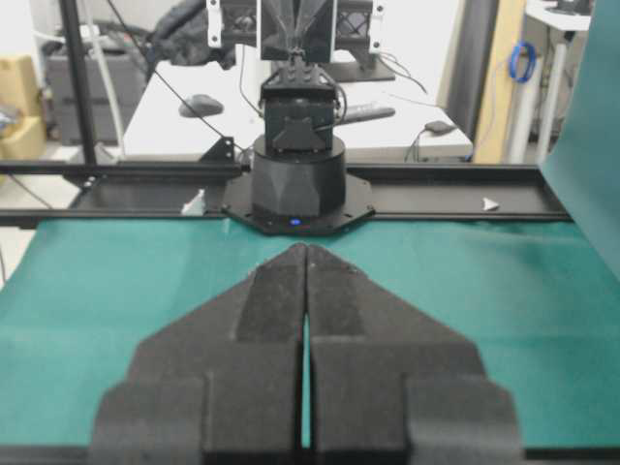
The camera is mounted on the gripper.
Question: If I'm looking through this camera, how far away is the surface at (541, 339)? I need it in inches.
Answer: 24 inches

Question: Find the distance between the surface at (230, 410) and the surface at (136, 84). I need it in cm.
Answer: 291 centimeters

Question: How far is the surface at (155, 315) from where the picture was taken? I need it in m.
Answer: 0.64 meters

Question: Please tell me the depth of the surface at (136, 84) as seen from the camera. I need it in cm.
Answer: 280 centimeters

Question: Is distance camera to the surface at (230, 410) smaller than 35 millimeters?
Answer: no

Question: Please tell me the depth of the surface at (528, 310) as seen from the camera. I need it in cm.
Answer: 66 centimeters

